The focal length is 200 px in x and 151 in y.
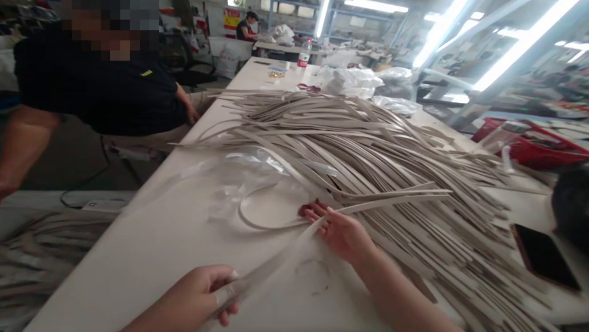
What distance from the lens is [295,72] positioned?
162.5 cm

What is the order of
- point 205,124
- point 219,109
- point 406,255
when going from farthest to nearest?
point 219,109, point 205,124, point 406,255

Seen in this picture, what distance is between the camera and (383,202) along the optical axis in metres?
0.472

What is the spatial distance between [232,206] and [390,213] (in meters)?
0.352

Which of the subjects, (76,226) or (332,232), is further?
(76,226)

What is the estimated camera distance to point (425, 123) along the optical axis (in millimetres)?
1084

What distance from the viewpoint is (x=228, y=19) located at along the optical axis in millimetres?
5593

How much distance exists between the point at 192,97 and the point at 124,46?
1.780 feet

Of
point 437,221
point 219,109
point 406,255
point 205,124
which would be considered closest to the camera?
point 406,255

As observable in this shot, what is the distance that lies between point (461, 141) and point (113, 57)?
1.302 meters

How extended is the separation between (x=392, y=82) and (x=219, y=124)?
1.147 metres

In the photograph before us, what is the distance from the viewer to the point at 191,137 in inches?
24.46

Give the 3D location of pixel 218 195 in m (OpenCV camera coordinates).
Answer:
(-0.173, 0.085, 0.457)

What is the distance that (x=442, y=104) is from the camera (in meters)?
1.542

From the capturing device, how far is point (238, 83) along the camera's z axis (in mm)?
1127

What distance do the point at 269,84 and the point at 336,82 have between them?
45.2cm

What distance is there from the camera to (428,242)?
42.2 centimetres

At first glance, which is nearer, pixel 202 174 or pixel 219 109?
pixel 202 174

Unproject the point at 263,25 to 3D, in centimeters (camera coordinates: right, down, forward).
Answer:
(-105.1, -625.0, 604.1)

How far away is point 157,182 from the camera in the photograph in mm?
469

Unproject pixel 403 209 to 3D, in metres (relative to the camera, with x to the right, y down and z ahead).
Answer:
(0.248, 0.129, 0.468)

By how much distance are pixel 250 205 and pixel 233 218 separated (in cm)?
4.9
